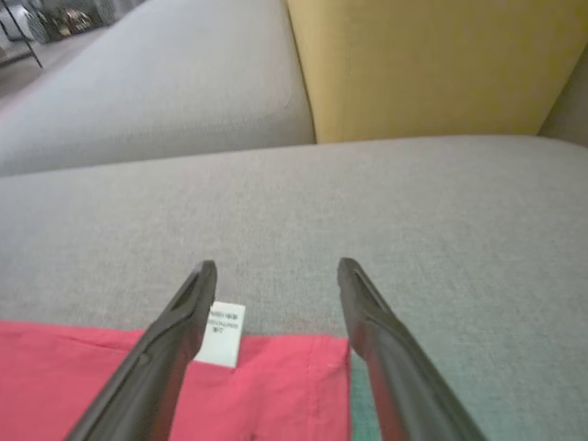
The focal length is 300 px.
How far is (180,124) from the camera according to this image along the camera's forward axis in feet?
1.486

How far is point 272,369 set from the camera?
0.146 metres

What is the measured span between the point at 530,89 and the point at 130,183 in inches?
18.74

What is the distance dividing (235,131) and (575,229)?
0.397 meters

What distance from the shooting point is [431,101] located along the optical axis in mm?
392

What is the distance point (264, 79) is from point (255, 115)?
0.100 metres

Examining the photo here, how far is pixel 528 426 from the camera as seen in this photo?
0.133m

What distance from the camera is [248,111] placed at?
46.6 cm

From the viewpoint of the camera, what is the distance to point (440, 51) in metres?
0.351

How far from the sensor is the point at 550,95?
0.401m

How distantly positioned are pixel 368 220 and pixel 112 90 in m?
0.505

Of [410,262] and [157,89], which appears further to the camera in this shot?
[157,89]

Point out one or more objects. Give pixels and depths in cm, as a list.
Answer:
- yellow cushion (432, 60): 35.8 cm
- care tag (223, 330): 15.9 cm

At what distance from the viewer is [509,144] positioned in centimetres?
33.0

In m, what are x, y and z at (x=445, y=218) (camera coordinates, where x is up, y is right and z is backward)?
(0.001, 0.111, -0.229)

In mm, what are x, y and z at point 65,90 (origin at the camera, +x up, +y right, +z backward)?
(234, -409, -523)

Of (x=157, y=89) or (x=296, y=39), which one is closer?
(x=157, y=89)
